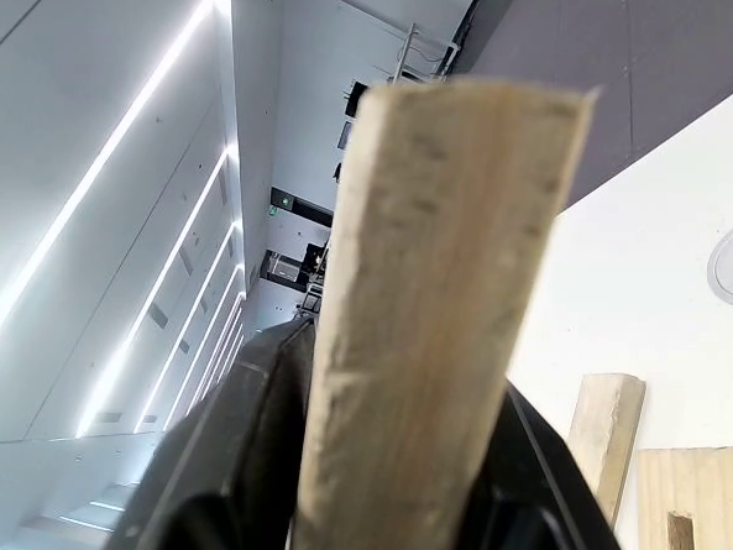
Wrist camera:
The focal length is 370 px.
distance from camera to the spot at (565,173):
50 mm
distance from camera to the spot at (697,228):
261 mm
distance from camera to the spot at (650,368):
250 mm
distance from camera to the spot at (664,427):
225 mm
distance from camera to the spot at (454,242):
50 mm
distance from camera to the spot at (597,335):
305 mm
